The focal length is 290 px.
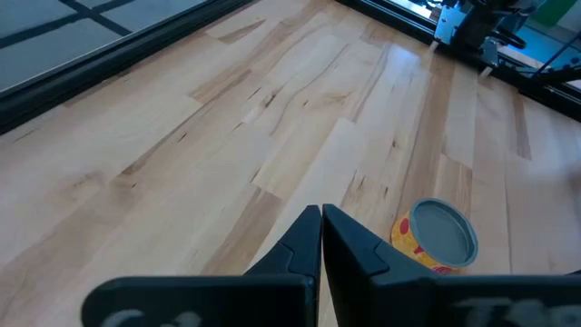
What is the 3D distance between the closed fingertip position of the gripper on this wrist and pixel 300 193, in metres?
0.168

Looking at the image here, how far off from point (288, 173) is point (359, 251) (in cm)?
22.1

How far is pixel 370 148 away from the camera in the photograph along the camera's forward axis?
1.121 feet

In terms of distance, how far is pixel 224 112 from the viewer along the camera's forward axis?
31.7 cm

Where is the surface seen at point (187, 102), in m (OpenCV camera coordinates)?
(-0.113, -0.069, 0.312)

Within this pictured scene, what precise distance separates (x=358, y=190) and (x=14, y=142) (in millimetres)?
301

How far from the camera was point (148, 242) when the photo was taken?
0.709ft

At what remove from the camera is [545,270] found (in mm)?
296

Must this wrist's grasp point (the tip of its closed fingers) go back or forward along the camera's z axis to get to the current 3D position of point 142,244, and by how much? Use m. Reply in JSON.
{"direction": "forward", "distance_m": 0.104}

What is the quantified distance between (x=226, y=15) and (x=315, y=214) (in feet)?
1.424

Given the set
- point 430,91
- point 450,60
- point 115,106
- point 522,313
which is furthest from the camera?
point 450,60

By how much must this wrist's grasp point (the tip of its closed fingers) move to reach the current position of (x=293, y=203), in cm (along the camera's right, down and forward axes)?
(-1.0, 1.5, 15.9)

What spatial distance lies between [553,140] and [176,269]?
22.37 inches

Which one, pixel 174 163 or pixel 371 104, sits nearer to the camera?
pixel 174 163

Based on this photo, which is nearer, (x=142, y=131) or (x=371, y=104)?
(x=142, y=131)

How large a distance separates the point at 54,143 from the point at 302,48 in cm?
32.9

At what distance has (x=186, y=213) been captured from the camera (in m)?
0.238

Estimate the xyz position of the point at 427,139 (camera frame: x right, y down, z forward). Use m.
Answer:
(0.172, -0.035, 0.379)

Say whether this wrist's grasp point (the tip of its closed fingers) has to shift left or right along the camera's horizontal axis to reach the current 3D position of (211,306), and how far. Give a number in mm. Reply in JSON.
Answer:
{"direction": "left", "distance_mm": 20}

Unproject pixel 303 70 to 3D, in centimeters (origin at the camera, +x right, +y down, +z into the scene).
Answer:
(1.4, -13.2, 40.4)

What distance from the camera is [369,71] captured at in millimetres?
447

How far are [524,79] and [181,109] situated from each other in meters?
0.598

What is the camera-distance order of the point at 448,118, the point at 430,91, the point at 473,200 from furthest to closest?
the point at 430,91
the point at 448,118
the point at 473,200

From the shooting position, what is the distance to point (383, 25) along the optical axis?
1.855 ft

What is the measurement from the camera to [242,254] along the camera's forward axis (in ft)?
0.750

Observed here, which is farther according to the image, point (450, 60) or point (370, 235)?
point (450, 60)

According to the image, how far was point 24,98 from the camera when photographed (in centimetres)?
24.7
